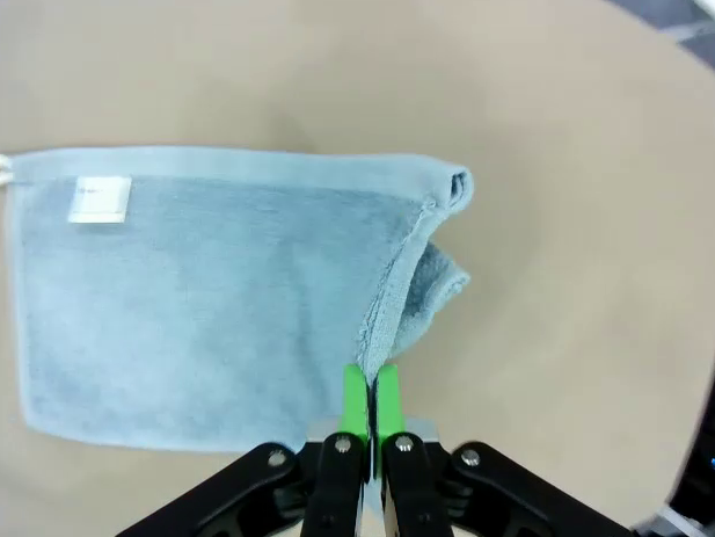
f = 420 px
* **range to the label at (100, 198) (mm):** 221
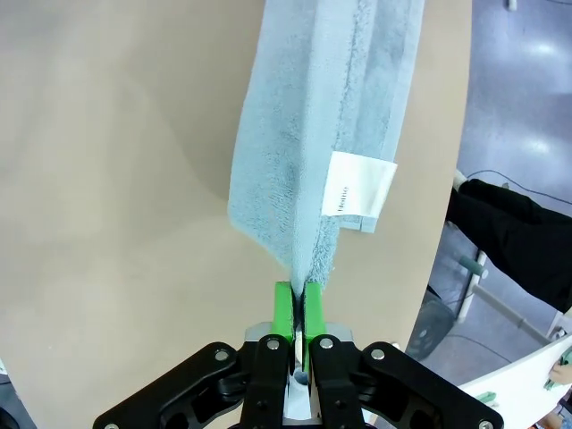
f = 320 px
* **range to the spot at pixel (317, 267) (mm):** 146
